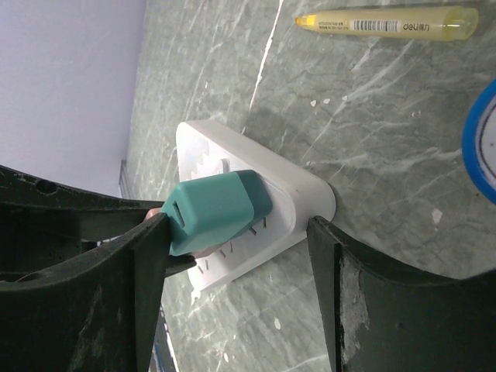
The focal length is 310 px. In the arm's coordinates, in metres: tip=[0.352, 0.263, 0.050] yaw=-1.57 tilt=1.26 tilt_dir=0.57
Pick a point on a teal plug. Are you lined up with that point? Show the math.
Teal plug: at (211, 209)
Spot straight below the gripper: (247, 218)
Offset right in the picture ≈ 0.003 m
Offset up in the picture ≈ 0.005 m
Picture right, in the arm's axes = (cos(yaw), sin(yaw)) = (cos(-1.57), sin(-1.57)) = (0.001, -1.000)
Picture up, in the arm's axes = (-sin(yaw), cos(yaw)) = (1.000, 0.001)
Move = offset right * picture right + offset up * picture up = 0.003 * (0.001, -1.000) + 0.005 * (1.000, 0.001) = (0.005, -0.003) m
New position = tip + move = (0.352, 0.263) + (0.005, -0.003) = (0.357, 0.260) m
Distance to move = sqrt(0.005^2 + (-0.003)^2) = 0.006 m
Lined up (within 0.02 m)? 0.006 < 0.02, so yes
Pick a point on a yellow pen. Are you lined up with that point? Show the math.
Yellow pen: at (442, 23)
Spot straight below the gripper: (247, 218)
Offset right in the picture ≈ 0.074 m
Offset up in the picture ≈ 0.073 m
Picture right, in the arm's axes = (cos(yaw), sin(yaw)) = (cos(-1.57), sin(-1.57)) = (0.001, -1.000)
Picture up, in the arm's axes = (-sin(yaw), cos(yaw)) = (1.000, 0.001)
Move = offset right * picture right + offset up * picture up = 0.074 * (0.001, -1.000) + 0.073 * (1.000, 0.001) = (0.073, -0.074) m
New position = tip + move = (0.352, 0.263) + (0.073, -0.074) = (0.425, 0.189) m
Distance to move = sqrt(0.073^2 + (-0.074)^2) = 0.104 m
Lined up (within 0.02 m)? 0.104 >= 0.02, so no
